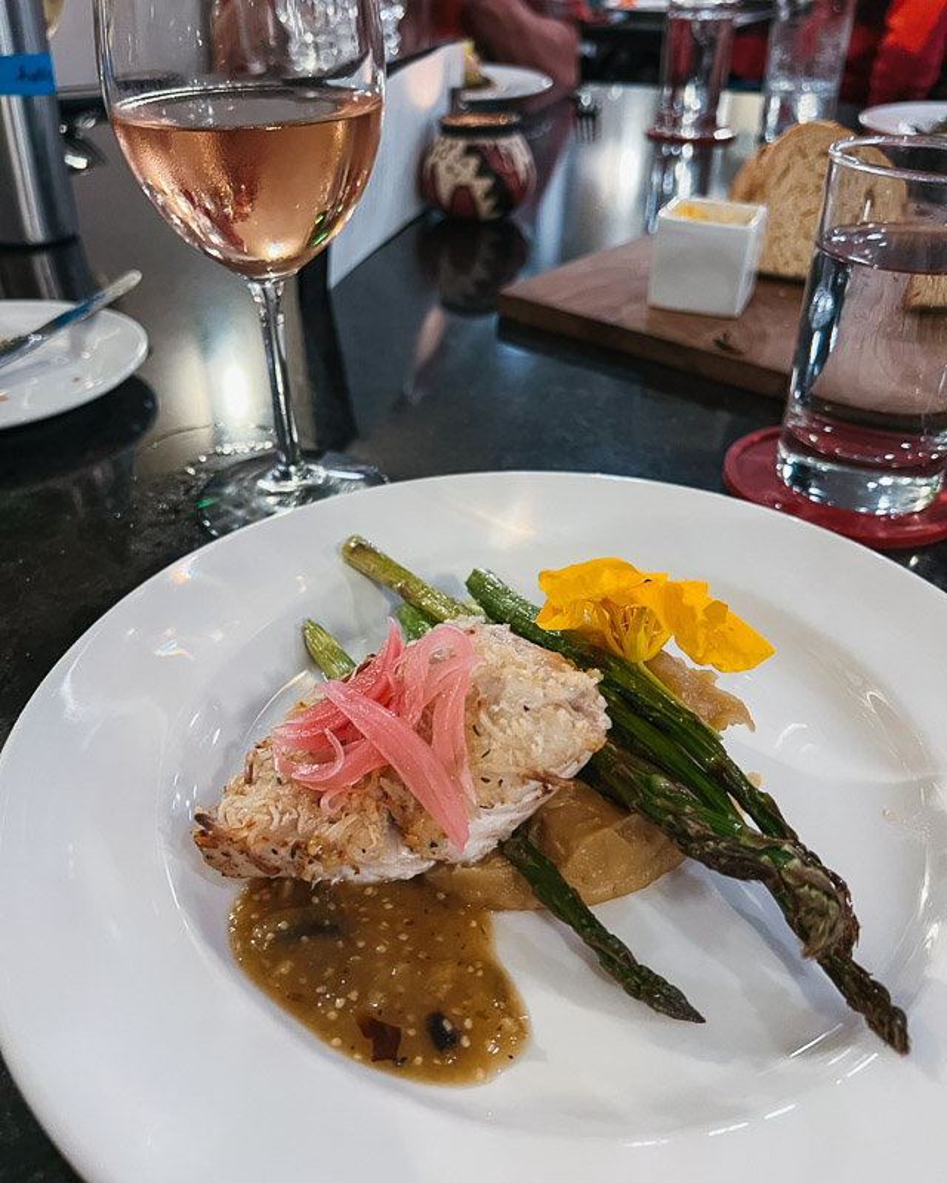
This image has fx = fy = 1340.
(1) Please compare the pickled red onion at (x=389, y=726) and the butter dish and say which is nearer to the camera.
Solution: the pickled red onion
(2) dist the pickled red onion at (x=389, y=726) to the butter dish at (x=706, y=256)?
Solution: 13.1 inches
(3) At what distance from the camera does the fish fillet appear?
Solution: 14.3 inches
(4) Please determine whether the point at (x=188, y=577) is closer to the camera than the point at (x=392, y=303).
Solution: yes
